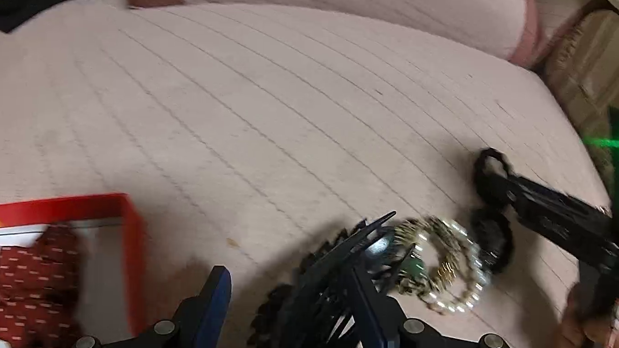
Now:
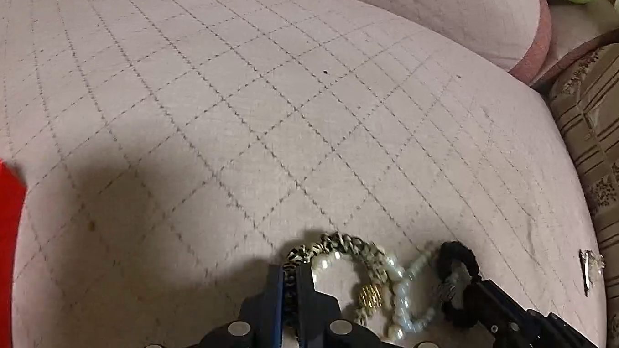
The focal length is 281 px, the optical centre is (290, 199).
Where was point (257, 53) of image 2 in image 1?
[323, 81]
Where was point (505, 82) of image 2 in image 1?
[505, 70]
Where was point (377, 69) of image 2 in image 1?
[412, 83]
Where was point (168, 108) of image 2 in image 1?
[271, 135]
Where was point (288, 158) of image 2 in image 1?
[377, 165]
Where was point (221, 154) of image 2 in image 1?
[329, 168]
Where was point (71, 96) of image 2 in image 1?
[165, 130]
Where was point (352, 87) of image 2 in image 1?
[401, 102]
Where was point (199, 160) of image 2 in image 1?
[313, 175]
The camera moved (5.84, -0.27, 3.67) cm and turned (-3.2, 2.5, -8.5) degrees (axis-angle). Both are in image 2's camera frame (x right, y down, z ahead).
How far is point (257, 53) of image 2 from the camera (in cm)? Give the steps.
Match in image 1: (323, 81)
Lens distortion: too large to triangulate
Depth by eye ≈ 18.4 cm
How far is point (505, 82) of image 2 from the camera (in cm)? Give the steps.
Match in image 1: (505, 70)
Lens distortion: too large to triangulate
Depth by eye ≈ 32.7 cm
